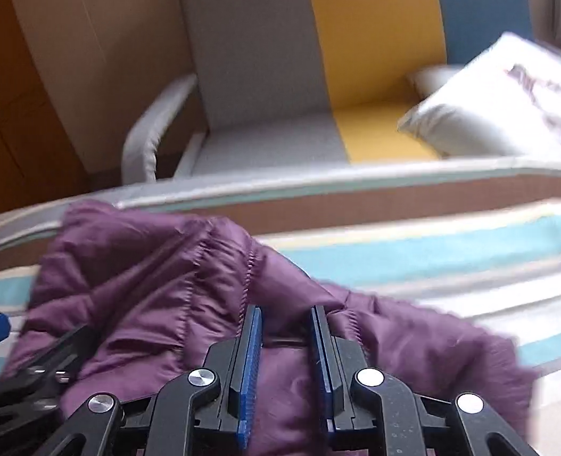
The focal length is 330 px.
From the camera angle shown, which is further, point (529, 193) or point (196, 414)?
point (529, 193)

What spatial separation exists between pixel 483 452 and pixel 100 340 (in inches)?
6.61

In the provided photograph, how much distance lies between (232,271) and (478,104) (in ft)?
1.904

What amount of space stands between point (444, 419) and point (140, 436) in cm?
7.5

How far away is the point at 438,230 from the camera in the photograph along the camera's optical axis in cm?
25.0

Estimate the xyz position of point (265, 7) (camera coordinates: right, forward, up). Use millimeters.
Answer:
(-45, 780, 621)

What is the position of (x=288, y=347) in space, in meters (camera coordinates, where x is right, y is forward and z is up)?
(0.003, 0.121, -0.046)

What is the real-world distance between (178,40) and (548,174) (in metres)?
1.294

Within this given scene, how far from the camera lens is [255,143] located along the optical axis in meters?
0.853

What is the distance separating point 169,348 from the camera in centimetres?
12.1

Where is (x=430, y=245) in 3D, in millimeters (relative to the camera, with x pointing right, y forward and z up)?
(119, 242, -13)

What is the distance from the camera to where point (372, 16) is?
0.766 meters

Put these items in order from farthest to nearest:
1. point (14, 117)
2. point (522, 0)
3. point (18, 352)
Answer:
point (14, 117), point (522, 0), point (18, 352)

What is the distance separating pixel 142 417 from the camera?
0.068 m

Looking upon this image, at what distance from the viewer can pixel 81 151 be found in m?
1.520

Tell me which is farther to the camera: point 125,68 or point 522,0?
point 125,68

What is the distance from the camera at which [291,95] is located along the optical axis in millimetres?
910

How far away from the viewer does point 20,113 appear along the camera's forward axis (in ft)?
3.628

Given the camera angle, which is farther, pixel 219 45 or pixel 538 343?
pixel 219 45

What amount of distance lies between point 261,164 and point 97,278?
638 millimetres

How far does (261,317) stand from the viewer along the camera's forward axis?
0.118m

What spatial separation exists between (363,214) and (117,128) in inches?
58.70

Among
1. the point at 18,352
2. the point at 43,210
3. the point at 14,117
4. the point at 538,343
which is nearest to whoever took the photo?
the point at 18,352
